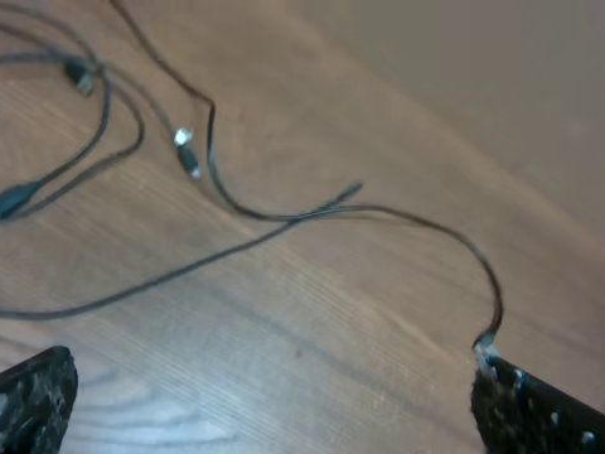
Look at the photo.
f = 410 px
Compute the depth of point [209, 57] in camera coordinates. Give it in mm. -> 460
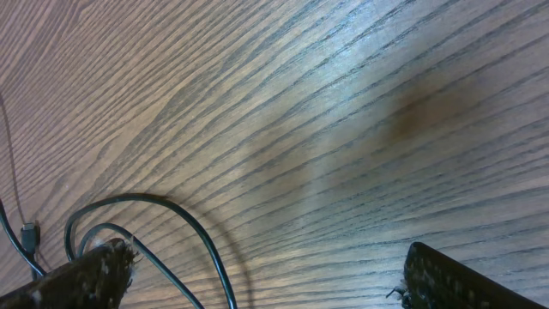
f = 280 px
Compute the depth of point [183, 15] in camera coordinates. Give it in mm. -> 160
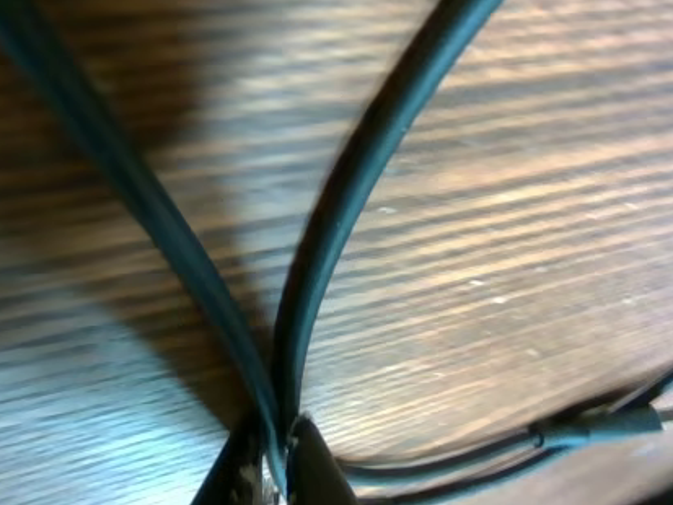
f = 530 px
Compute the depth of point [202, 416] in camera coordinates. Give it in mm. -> 87
